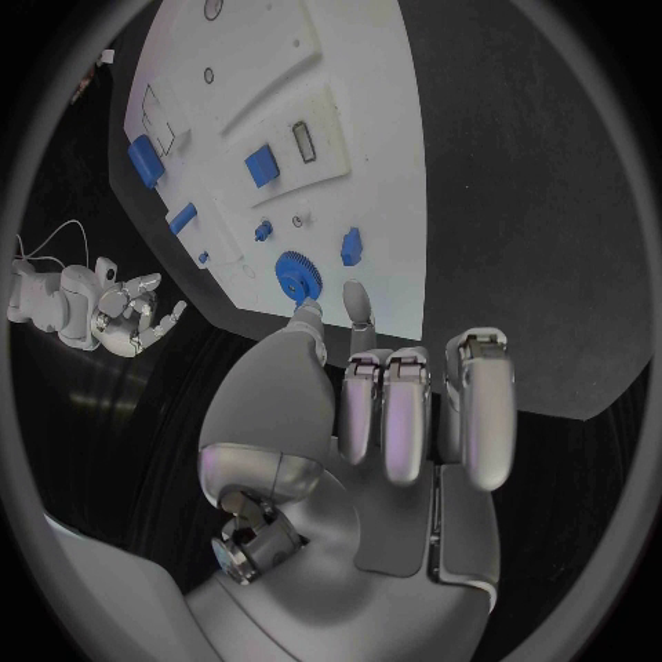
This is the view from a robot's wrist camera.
Question: How far does point column 304, row 135 lie from the point of view of this shot?
Answer: ~99 mm

Question: How far does point column 495, row 306 lie from the point of view of this shot?
Answer: ~136 mm

Question: How far does point column 424, row 276 lie from the point of view of this shot?
Answer: ~150 mm

Question: How far does point column 373, row 151 lie from the point of view of this shot?
Answer: ~98 mm

Question: How far does point column 397, row 309 lie from the point of view of this shot?
Answer: ~192 mm

Question: How far does point column 301, row 233 lie from the point of view of this shot?
Answer: ~174 mm

Question: Looking at this photo, what's the depth of point column 206, row 288?
Answer: ~406 mm

Question: Now find how far point column 373, row 151 is from point column 301, row 233.
Answer: ~97 mm

